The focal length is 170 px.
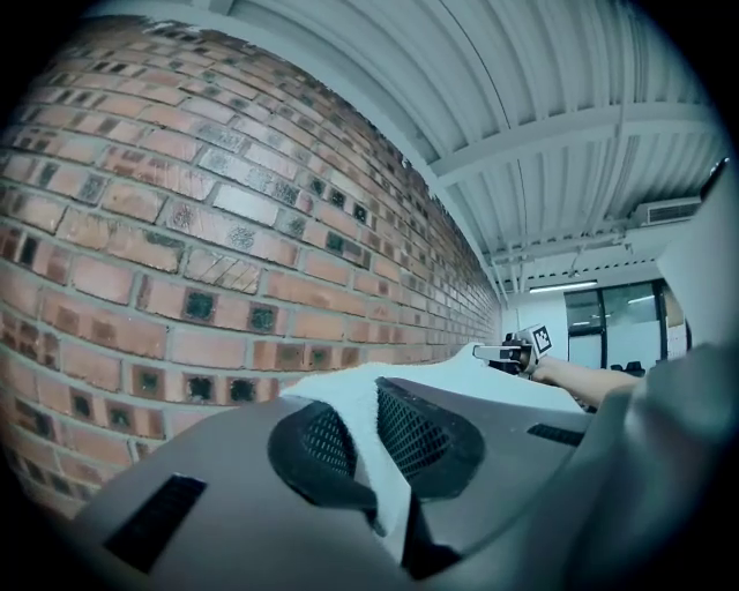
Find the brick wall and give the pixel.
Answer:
[173,242]

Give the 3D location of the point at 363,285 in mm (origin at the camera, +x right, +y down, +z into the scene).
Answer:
(-8, -21, 423)

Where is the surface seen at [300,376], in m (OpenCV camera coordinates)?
(-0.119, 0.151, 0.290)

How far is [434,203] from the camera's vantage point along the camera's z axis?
2.866ft

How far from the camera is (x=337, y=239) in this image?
0.38m

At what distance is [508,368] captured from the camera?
30.9 centimetres

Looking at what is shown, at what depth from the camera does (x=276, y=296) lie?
10.95 inches

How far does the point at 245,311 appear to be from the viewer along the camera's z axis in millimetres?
240

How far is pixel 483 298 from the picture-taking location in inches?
63.10

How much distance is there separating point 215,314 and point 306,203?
0.885 feet

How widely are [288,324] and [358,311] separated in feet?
0.55

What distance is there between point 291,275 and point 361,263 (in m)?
0.18

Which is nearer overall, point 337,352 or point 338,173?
point 337,352

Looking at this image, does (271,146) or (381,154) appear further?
(381,154)

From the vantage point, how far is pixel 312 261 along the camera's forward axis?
33.2cm

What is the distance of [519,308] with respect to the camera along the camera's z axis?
2.97 meters

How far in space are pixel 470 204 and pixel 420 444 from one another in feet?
6.50

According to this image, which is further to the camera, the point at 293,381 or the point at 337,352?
the point at 337,352
